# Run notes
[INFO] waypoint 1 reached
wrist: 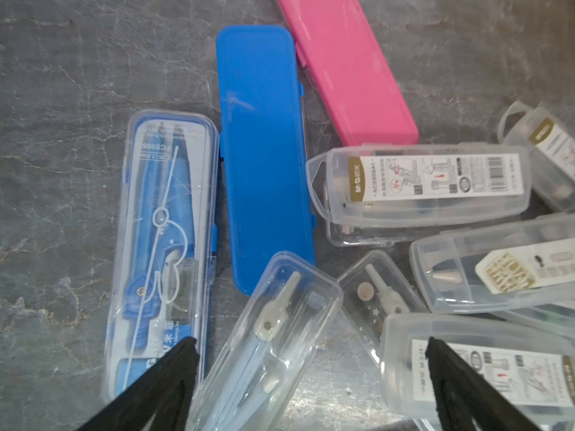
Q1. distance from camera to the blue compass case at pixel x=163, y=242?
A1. Approximately 15 centimeters.

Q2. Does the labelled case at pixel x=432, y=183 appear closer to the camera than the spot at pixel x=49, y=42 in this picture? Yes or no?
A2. yes

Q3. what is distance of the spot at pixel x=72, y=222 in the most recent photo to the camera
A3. Looks like 16 centimeters.

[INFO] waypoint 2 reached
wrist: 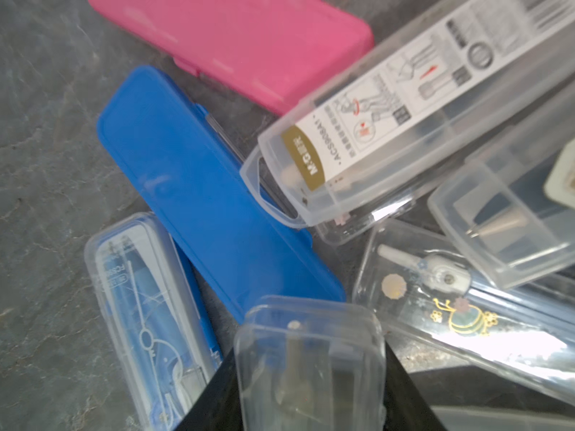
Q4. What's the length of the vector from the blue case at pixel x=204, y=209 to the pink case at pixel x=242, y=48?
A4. Somewhere around 7 centimeters.

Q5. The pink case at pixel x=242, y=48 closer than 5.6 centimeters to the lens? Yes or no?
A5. no

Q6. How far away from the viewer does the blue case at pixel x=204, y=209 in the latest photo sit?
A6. I'd estimate 12 centimeters.

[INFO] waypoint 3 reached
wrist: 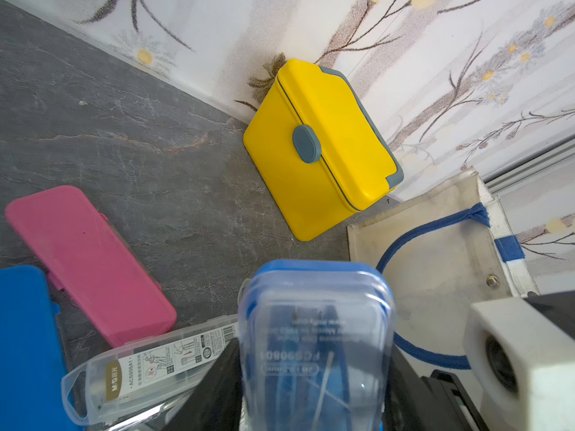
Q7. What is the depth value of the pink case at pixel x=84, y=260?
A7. 23 centimeters.

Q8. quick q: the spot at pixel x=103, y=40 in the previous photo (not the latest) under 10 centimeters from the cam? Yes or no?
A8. no

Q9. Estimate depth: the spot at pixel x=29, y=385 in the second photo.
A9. Depth: 18 centimeters.

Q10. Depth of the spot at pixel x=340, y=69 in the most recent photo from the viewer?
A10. Roughly 40 centimeters.

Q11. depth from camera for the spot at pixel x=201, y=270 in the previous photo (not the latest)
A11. About 12 centimeters.

